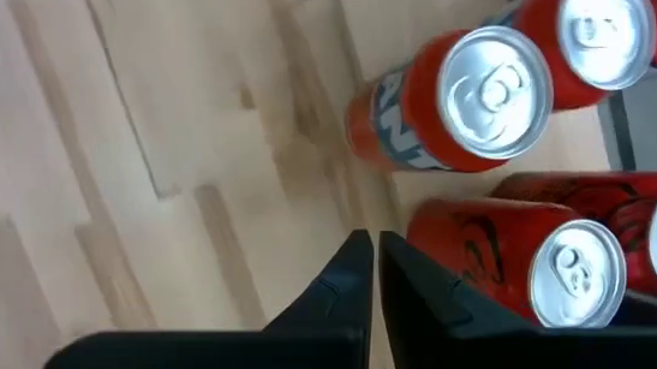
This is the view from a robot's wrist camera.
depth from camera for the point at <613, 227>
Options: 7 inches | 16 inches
7 inches
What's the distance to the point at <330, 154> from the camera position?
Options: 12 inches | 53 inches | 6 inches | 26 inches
12 inches
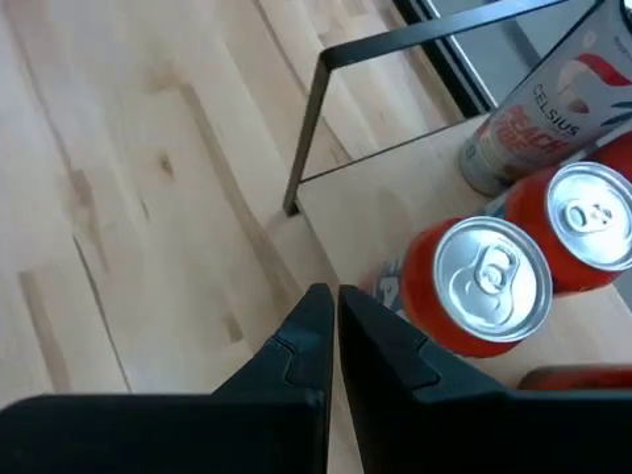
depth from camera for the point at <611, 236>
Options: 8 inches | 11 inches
8 inches
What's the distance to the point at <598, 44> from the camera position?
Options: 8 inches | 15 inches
8 inches
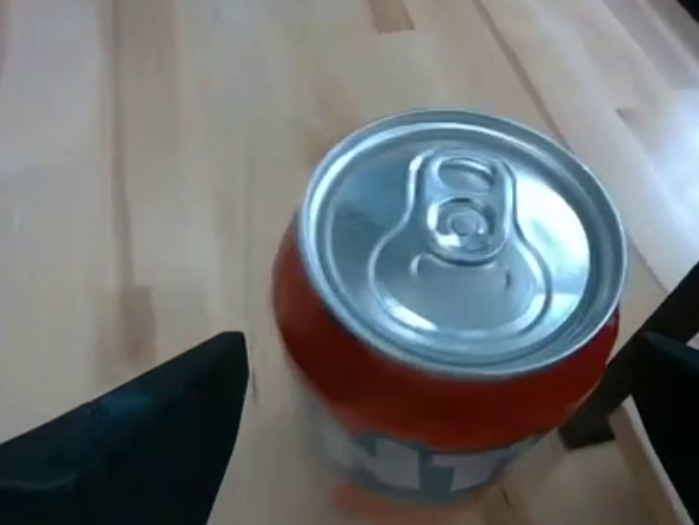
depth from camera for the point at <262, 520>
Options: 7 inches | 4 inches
7 inches
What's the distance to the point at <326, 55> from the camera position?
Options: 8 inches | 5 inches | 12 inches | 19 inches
12 inches
